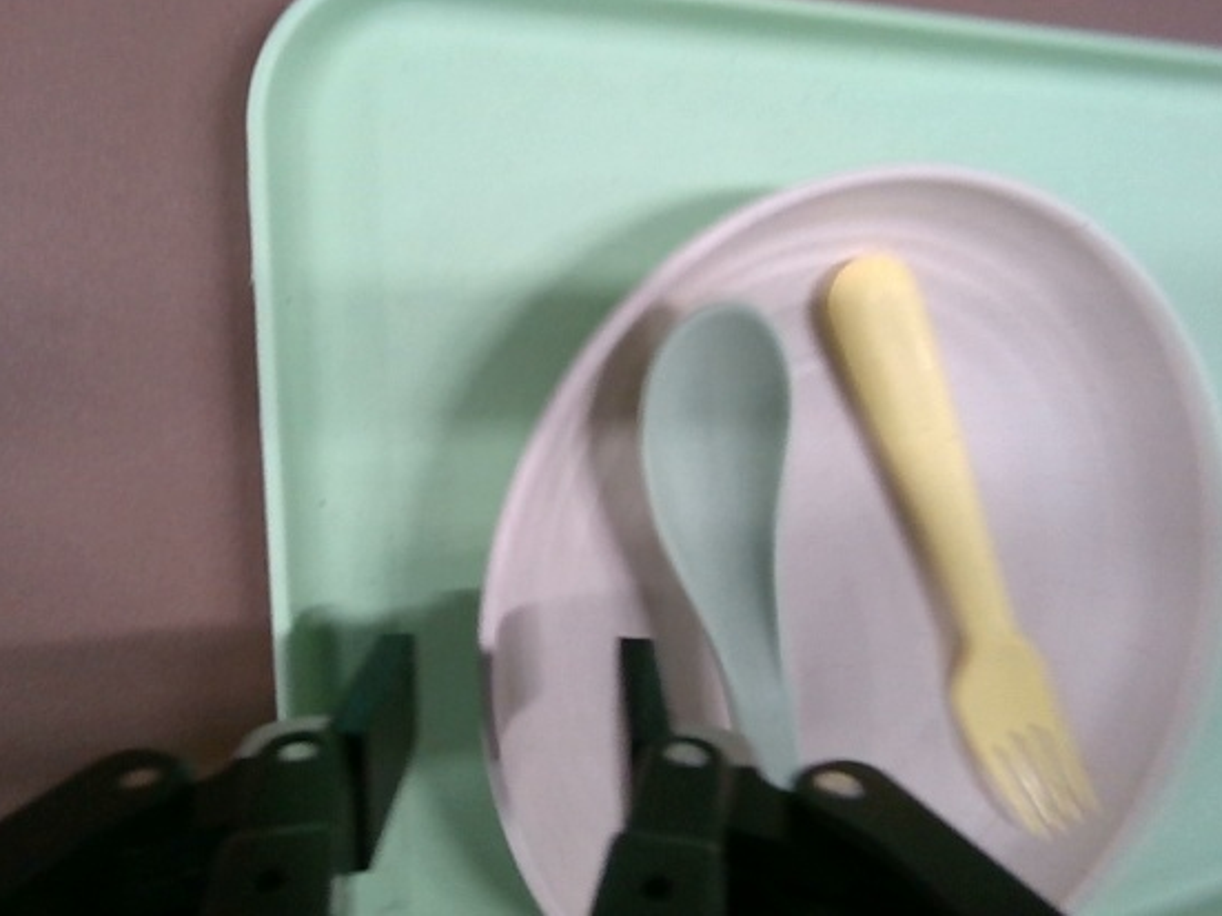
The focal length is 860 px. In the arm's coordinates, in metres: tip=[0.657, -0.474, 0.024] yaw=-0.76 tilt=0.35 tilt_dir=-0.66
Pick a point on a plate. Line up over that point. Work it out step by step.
Plate: at (1138, 453)
Going straight down, the gripper lands at: (514, 718)
Gap right in the picture ≈ 0.180 m
Gap up in the picture ≈ 0.039 m
Picture right, in the arm's axes = (cos(yaw), sin(yaw)) = (cos(-0.76), sin(-0.76)) = (0.725, -0.689)
Picture up, in the arm's axes = (-sin(yaw), cos(yaw)) = (0.689, 0.725)
Move = gap right × picture right + gap up × picture up = 0.180 × (0.725, -0.689) + 0.039 × (0.689, 0.725) = (0.157, -0.096) m
Goal = tip + move = (0.657, -0.474) + (0.157, -0.096) = (0.814, -0.570) m
Distance to move = √(0.157² + (-0.096)²) = 0.184 m
Lined up to begin with (within 0.02 m)? 0.184 ≥ 0.02, so no
